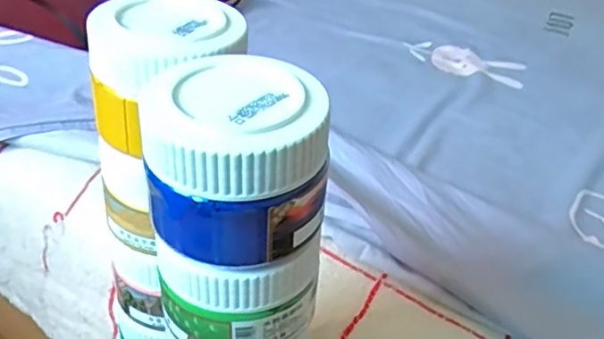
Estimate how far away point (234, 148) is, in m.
0.182
